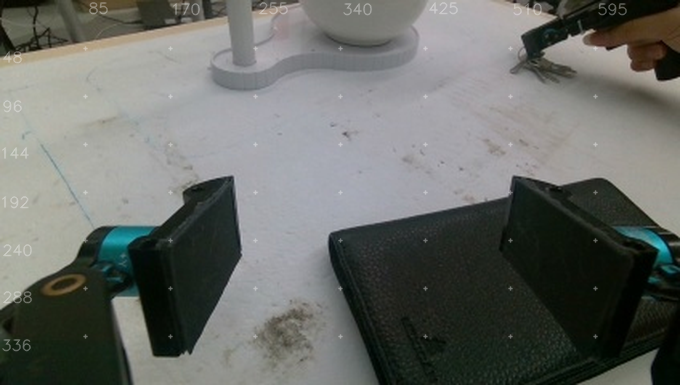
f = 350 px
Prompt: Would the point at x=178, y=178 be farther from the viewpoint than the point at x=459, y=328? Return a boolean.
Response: True

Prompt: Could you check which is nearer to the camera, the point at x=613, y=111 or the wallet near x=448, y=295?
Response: The wallet near x=448, y=295.

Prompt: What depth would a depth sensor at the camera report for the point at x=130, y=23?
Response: 1798 millimeters.

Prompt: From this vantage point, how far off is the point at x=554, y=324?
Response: 147 millimeters.

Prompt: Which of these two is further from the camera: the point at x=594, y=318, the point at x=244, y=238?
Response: The point at x=244, y=238.

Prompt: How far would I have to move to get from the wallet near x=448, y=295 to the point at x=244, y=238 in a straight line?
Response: 105 millimeters.

